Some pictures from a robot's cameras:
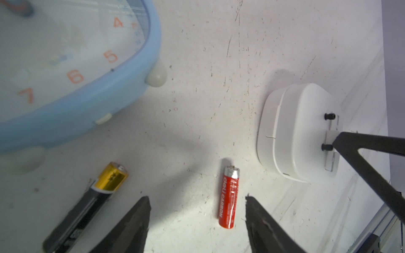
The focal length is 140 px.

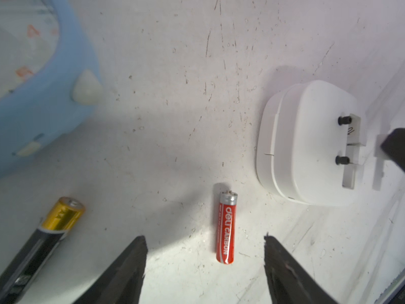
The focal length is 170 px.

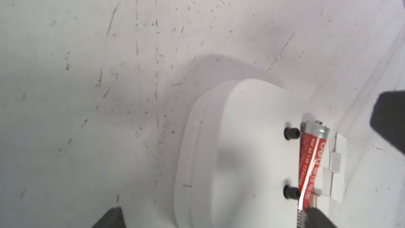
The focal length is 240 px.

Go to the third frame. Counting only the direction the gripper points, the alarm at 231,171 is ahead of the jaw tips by 0.9 inches.
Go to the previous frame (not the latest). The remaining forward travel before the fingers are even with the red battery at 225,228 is 1.1 inches.
